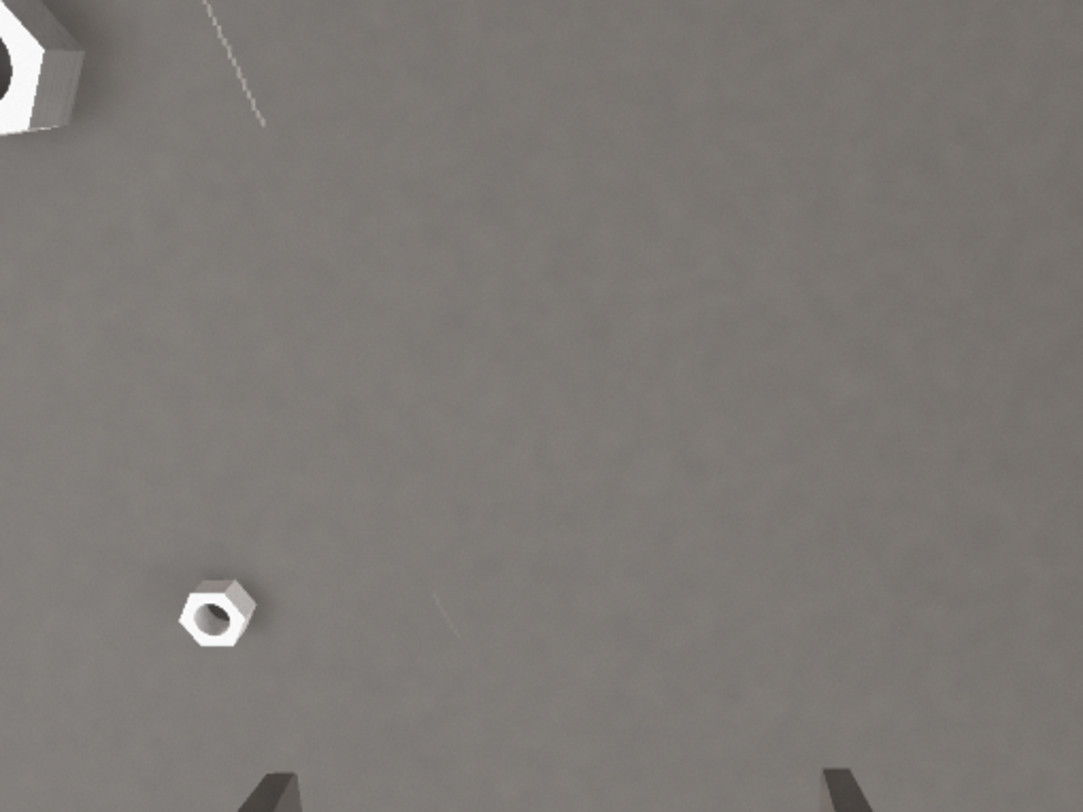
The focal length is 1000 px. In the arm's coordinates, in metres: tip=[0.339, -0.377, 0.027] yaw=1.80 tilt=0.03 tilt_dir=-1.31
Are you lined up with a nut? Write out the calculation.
Nut: pixel (207, 621)
Going straight down, the gripper lands at: (610, 470)
Offset right in the picture ≈ -0.092 m
Offset up in the picture ≈ -0.036 m
Picture right, in the arm's axes = (cos(yaw), sin(yaw)) = (cos(1.80), sin(1.80)) = (-0.227, 0.974)
Picture up, in the arm's axes = (-sin(yaw), cos(yaw)) = (-0.974, -0.227)
Move = offset right * picture right + offset up * picture up = -0.092 * (-0.227, 0.974) + (-0.036) * (-0.974, -0.227) = (0.056, -0.081) m
Target = tip + move = (0.339, -0.377) + (0.056, -0.081) = (0.395, -0.458) m
Distance to move = sqrt(0.056^2 + (-0.081)^2) = 0.098 m
Lined up (within 0.02 m)? 0.098 >= 0.02, so no
